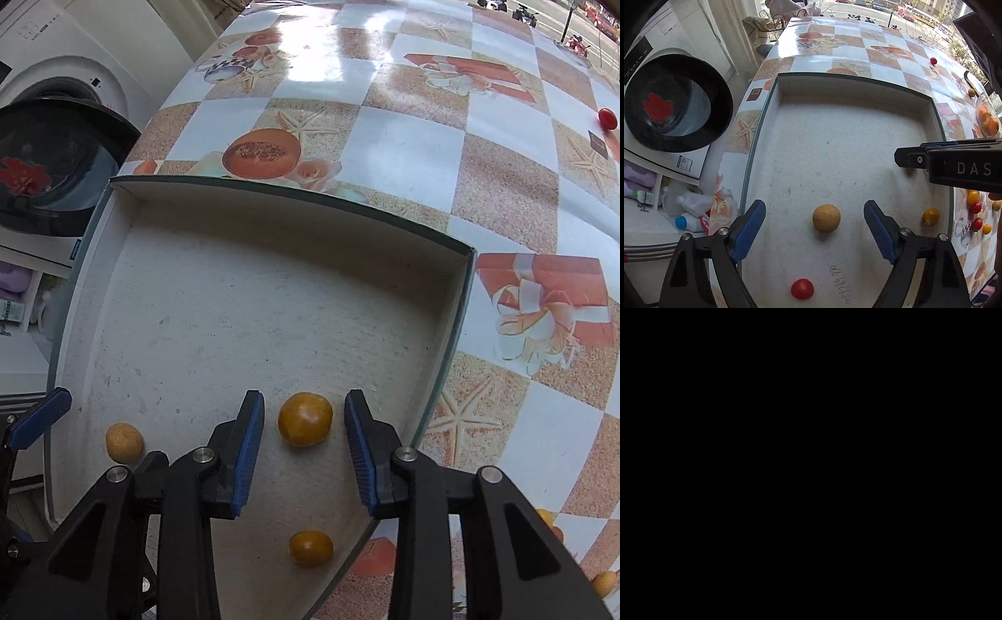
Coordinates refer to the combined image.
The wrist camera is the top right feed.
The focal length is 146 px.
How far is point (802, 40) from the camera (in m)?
0.234
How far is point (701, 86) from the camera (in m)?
0.289
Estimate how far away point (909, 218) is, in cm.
12.6
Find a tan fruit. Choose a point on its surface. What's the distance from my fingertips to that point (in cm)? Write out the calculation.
Where the fingertips would meet: pixel (813, 199), depth ≈ 13.1 cm
Tan fruit: pixel (827, 218), depth ≈ 11.2 cm
Ahead = object depth - fingertip depth = 11.2 - 13.1 = -1.9 cm
Right of the fingertips ≈ 1.0 cm
Down from the fingertips ≈ 1.1 cm
Total distance = √(ahead² + right² + down²) = √((-1.9)² + 1.0² + 1.1²) = 2.4 cm
